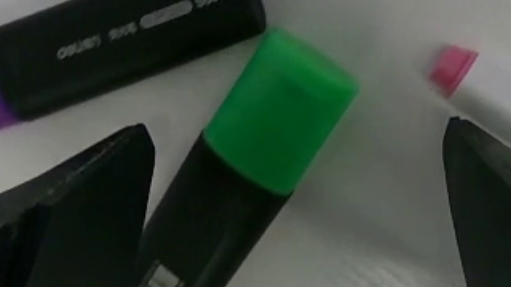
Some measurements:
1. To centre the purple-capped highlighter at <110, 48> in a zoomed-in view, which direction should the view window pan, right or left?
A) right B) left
B
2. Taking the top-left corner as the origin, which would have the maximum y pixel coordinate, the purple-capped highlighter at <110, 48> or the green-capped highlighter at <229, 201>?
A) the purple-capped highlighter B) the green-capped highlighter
B
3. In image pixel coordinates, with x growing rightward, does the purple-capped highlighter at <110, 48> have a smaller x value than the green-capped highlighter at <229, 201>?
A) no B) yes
B
